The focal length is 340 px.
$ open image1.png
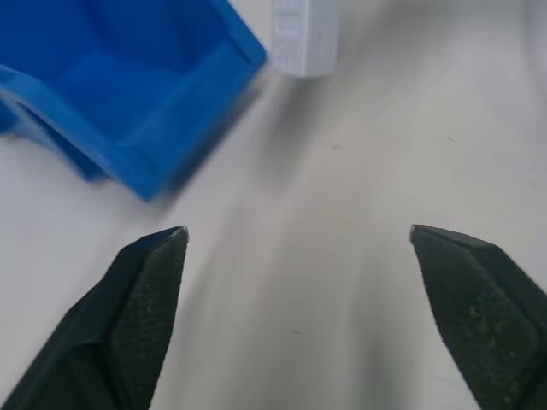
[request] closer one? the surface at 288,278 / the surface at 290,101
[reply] The surface at 288,278
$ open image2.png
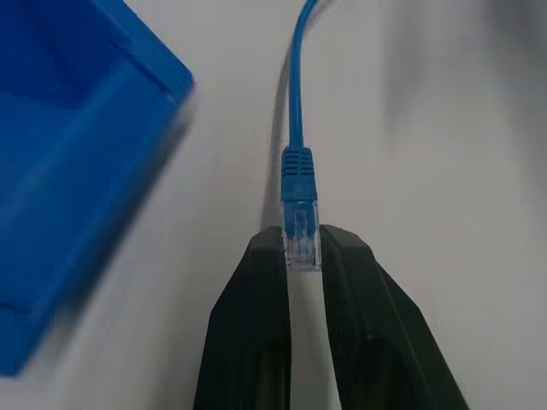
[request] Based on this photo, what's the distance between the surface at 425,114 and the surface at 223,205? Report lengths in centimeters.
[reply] 11.1 cm
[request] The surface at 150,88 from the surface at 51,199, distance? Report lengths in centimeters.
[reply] 5.4 cm
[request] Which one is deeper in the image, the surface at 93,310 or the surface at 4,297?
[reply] The surface at 93,310
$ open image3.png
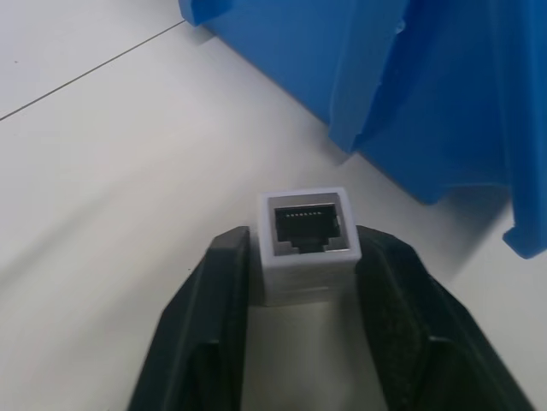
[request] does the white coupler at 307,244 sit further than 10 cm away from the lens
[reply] No
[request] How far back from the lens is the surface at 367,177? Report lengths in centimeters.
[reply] 11.9 cm
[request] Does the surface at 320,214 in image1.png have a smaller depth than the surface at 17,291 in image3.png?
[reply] No
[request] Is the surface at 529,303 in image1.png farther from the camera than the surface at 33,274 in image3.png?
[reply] No
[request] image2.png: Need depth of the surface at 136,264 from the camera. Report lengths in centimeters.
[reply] 13.1 cm
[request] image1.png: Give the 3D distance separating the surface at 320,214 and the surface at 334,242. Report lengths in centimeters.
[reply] 1.8 cm
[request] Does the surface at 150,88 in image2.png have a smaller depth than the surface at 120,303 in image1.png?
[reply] No
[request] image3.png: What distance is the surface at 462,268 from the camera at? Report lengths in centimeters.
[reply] 10.3 cm
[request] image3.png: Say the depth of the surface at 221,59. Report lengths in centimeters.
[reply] 15.0 cm
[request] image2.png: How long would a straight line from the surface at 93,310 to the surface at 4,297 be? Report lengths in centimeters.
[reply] 3.8 cm
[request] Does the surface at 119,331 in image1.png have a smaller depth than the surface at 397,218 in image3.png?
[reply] Yes
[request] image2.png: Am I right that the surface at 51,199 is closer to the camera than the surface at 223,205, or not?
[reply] Yes
